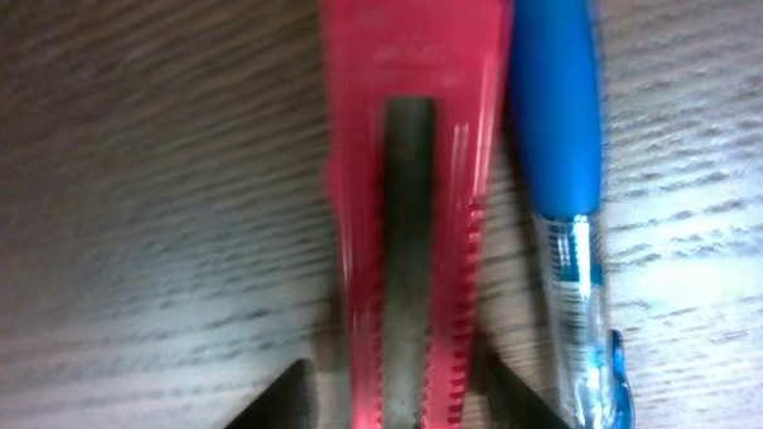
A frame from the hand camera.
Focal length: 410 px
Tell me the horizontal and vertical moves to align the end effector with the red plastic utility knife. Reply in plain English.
In the wrist camera view, aligning the jaws with the red plastic utility knife takes a move of 2 mm right and 70 mm up.
